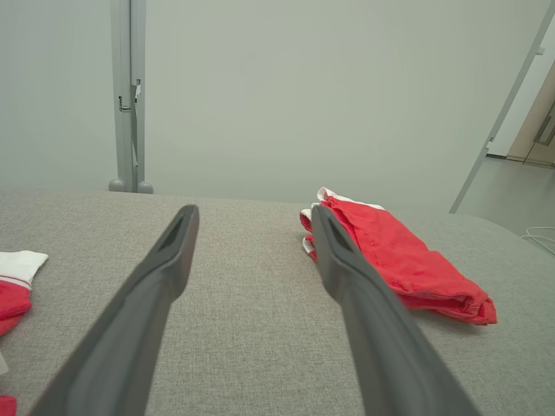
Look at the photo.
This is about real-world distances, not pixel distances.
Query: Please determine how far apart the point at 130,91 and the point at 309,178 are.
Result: About 48.8 centimeters
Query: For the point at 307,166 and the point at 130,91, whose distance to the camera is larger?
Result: The point at 307,166
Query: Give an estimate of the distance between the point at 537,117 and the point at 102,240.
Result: About 423.2 centimeters
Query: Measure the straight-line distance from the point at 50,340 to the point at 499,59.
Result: About 98.7 centimeters
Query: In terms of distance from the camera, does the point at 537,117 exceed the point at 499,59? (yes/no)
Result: Yes
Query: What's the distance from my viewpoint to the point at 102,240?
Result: About 28.9 centimeters
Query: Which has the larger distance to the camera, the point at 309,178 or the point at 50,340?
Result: The point at 309,178
